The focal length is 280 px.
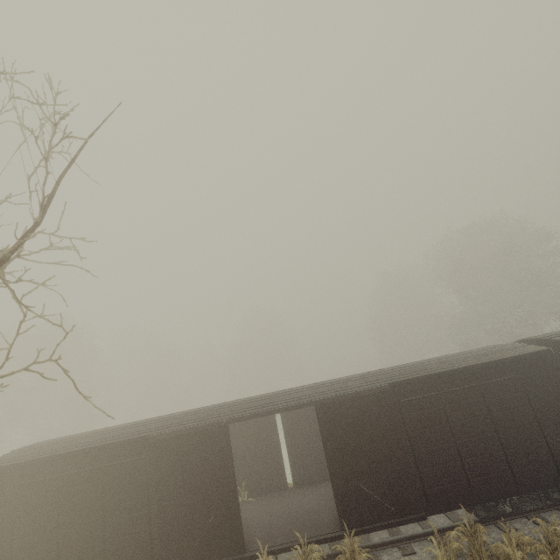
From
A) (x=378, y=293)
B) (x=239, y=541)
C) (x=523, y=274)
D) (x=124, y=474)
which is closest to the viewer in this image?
(x=239, y=541)

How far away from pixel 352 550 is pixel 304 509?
7.95ft

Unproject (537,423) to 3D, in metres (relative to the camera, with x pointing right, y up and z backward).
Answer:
(7.87, -4.40, -8.55)

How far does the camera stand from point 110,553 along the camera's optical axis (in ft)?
26.0

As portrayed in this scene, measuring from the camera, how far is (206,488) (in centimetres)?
828

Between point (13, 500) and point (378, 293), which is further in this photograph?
point (378, 293)

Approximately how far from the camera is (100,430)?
412 inches

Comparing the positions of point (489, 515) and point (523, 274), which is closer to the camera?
point (489, 515)

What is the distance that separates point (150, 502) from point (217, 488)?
6.59ft

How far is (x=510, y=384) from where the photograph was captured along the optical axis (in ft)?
29.1

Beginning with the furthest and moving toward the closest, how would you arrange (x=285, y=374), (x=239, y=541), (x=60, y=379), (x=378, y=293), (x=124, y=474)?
1. (x=285, y=374)
2. (x=378, y=293)
3. (x=60, y=379)
4. (x=124, y=474)
5. (x=239, y=541)

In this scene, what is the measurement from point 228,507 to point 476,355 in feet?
31.0

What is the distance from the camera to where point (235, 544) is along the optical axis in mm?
7902

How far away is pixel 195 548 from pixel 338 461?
467 cm

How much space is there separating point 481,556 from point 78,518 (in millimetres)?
11175

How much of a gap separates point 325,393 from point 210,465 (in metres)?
4.11

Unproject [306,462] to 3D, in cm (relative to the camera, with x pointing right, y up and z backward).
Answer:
(108, -742, -1138)

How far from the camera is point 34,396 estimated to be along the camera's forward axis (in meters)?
30.3
